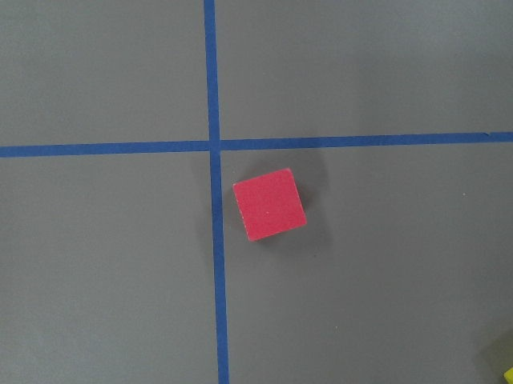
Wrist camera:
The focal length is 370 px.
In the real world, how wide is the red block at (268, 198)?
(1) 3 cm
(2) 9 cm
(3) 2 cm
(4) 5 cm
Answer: 4
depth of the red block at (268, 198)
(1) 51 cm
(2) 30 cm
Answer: 2
